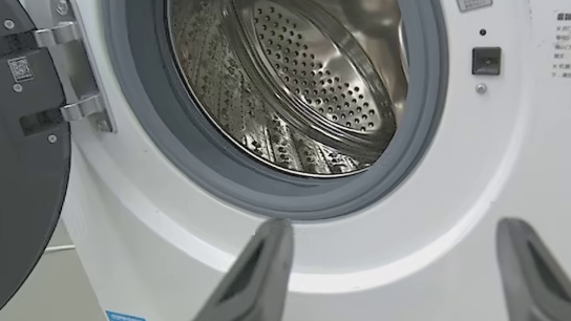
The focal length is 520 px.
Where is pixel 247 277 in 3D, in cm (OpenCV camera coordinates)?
(-0.7, 2.2, 9.8)

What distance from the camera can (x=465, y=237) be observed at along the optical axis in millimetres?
448

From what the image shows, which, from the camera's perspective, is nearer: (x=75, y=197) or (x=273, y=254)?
(x=273, y=254)

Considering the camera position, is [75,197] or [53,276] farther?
[53,276]

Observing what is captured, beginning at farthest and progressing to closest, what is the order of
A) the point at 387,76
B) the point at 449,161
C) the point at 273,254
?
the point at 387,76, the point at 449,161, the point at 273,254

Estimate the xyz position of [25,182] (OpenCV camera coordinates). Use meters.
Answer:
(-0.252, 0.023, 0.561)

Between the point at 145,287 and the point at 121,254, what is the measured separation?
2.06 inches

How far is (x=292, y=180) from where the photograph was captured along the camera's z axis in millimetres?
574

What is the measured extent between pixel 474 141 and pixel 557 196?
0.274 ft

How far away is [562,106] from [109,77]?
447 mm

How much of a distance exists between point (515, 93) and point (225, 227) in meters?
0.350

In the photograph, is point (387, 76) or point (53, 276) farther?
point (53, 276)

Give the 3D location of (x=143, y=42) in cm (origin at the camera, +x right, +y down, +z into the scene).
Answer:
(-14.2, -11.9, 57.6)

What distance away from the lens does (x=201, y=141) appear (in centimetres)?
61.2

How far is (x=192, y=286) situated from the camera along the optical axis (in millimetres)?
645

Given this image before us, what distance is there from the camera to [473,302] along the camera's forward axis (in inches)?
18.73

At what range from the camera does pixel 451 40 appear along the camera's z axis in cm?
40.6

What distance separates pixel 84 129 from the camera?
0.623 meters

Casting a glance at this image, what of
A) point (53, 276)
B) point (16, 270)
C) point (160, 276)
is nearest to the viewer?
point (16, 270)

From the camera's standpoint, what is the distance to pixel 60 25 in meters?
0.567

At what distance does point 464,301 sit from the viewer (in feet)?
1.572

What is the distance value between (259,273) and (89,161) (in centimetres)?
57.7

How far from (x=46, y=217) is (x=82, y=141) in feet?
0.312
